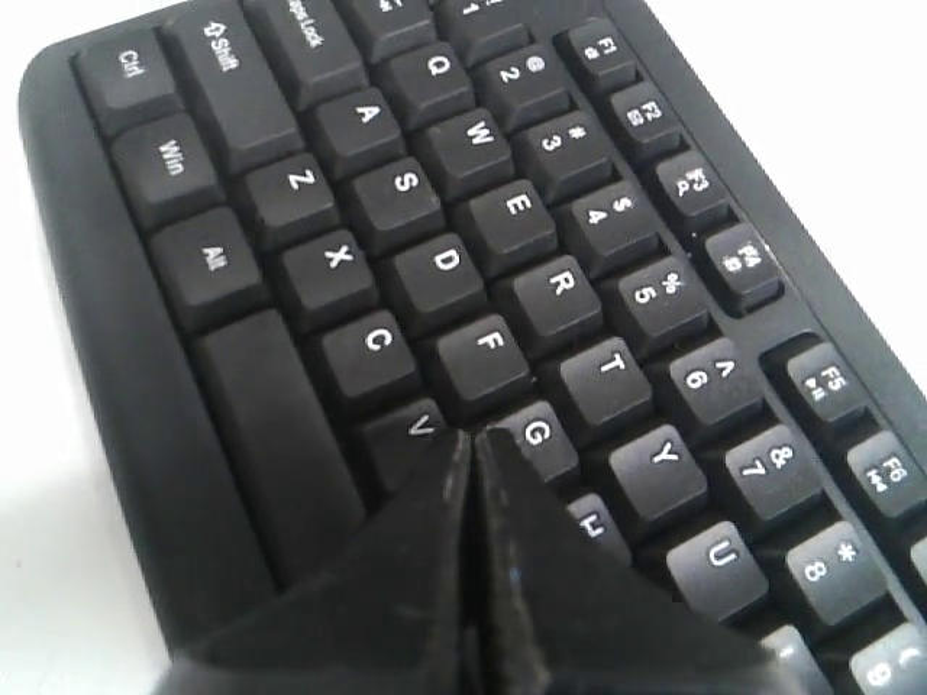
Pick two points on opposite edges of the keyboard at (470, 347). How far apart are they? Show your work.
Actual size ≈ 15.9 cm
Edges: (78, 347), (888, 347)
Apparent size = 888 − 78 = 810 px
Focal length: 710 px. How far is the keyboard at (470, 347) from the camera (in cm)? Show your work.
Depth = focal length × actual size / apparent size = 710 × 15.9 / 810 = 13.9 cm
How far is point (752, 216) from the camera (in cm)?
15.1
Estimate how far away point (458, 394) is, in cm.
13.2
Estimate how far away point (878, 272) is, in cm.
17.5
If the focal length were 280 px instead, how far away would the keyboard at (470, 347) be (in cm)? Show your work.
Depth = focal length × actual size / apparent size = 280 × 15.9 / 810 = 5.5 cm
